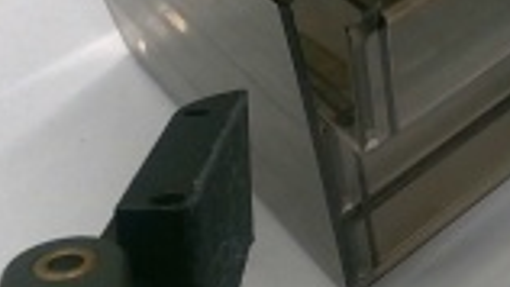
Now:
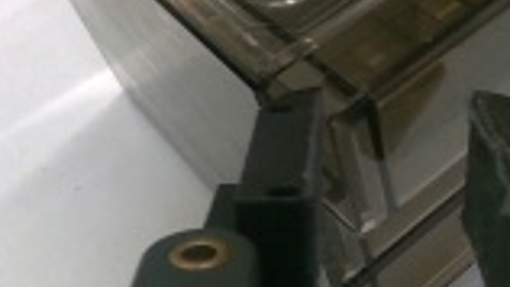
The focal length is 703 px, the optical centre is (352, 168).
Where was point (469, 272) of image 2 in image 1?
[456, 225]
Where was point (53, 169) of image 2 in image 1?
[58, 122]
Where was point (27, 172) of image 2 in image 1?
[33, 124]
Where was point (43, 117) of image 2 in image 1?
[50, 74]
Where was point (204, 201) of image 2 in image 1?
hidden
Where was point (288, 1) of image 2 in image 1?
out of view
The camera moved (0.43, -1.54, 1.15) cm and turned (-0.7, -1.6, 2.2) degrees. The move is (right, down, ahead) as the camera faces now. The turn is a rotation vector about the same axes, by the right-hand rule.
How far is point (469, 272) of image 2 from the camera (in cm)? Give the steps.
Match in image 1: (456, 225)
Lens distortion: small
Without the rotation = (456, 225) rotated by (0.7, 1.6, -2.2) degrees = (478, 212)
Parallax in y = 212 - 272 = -60 px
Pixels from centre = 212 - 168 = 44 px
Depth = (focal length × move down - pixels from centre × move ahead) / parallax = (703 × (-1.54) - 44 × 1.15) / (-60) = (-1082.62 - 50.6) / (-60) = -1133.22 / (-60) = 18.9 cm
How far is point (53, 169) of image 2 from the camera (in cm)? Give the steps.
Match in image 1: (58, 122)
Lens distortion: small
Without the rotation = (58, 122) rotated by (0.7, 1.6, -2.2) degrees = (79, 125)
Parallax in y = 125 - 169 = -44 px
Pixels from centre = 125 - 168 = -43 px
Depth = (focal length × move down - pixels from centre × move ahead) / parallax = (703 × (-1.54) - (-43) × 1.15) / (-44) = (-1082.62 - (-49.45)) / (-44) = -1033.17 / (-44) = 23.5 cm
